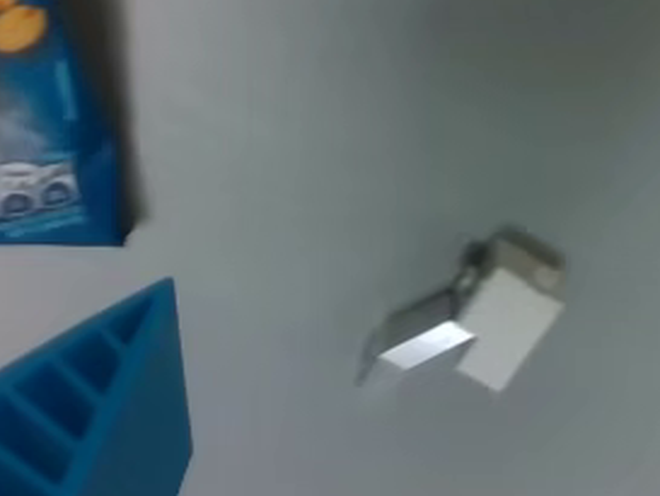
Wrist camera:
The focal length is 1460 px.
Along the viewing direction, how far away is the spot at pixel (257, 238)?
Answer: 38.4 cm.
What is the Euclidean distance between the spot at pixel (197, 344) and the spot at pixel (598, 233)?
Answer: 11.1 cm.
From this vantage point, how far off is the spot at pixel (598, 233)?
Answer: 37.7 cm.
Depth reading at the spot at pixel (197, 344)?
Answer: 39.7 cm.
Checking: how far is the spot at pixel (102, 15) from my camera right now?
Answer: 36.3 cm.
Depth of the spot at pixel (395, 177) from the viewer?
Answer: 37.5 cm.
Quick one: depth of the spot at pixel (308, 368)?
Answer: 39.7 cm.
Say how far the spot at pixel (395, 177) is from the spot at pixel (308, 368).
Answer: 6.0 cm.
